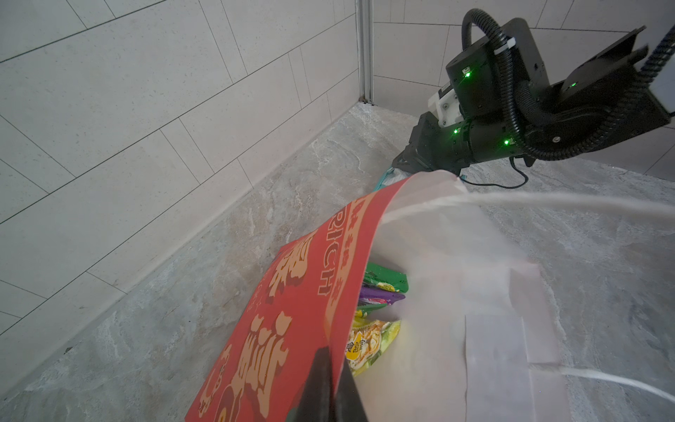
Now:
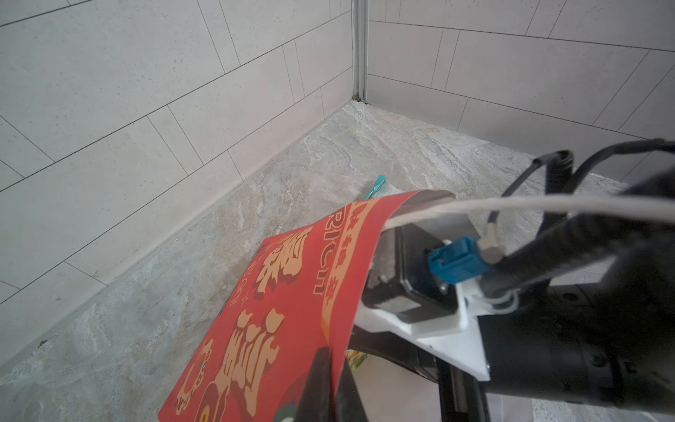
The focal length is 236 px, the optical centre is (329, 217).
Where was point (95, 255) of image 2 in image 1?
[114, 264]
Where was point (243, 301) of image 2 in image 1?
[257, 306]
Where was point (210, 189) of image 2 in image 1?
[222, 197]
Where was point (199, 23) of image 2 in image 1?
[207, 37]
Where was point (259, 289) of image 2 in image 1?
[270, 293]
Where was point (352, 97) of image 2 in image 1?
[359, 99]
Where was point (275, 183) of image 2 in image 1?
[284, 188]
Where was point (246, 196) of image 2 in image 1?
[256, 202]
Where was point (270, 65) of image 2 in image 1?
[276, 73]
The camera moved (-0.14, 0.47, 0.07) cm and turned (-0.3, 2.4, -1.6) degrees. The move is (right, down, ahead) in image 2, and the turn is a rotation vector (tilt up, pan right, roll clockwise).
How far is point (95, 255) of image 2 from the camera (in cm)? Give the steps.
Match in image 1: (114, 264)
Lens distortion: small
With the camera's turn undone = (114, 264) rotated by (0.3, -2.4, 1.6) degrees = (94, 258)
Shift in y = 258 - 255 = 3 px, too small to triangulate
Depth ≈ 43.8 cm
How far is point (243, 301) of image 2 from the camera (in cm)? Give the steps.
Match in image 1: (257, 306)
Lens distortion: small, but non-square pixels can throw off triangulation
Depth ≈ 20.9 cm
